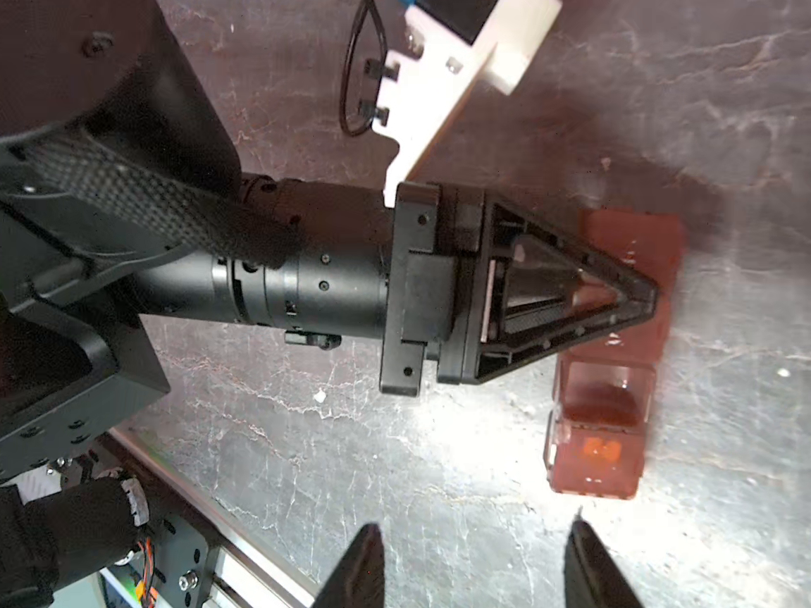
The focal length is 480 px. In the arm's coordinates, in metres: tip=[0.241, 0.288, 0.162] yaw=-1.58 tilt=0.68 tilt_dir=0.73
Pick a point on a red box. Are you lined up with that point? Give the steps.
Red box: pixel (601, 430)
Going straight down, the gripper lands at: (598, 416)
Gap right in the picture ≈ 0.001 m
Gap up in the picture ≈ -0.005 m
Picture right, in the arm's axes = (cos(yaw), sin(yaw)) = (cos(-1.58), sin(-1.58)) = (-0.009, -1.000)
Picture up, in the arm's axes = (-sin(yaw), cos(yaw)) = (1.000, -0.009)
Move = gap right × picture right + gap up × picture up = 0.001 × (-0.009, -1.000) + (-0.005) × (1.000, -0.009) = (-0.005, -0.001) m
Goal = tip + move = (0.241, 0.288) + (-0.005, -0.001) = (0.236, 0.287) m
Distance to move = √((-0.005)² + (-0.001)²) = 0.005 m
Lined up (within 0.02 m)? 0.005 < 0.02, so yes
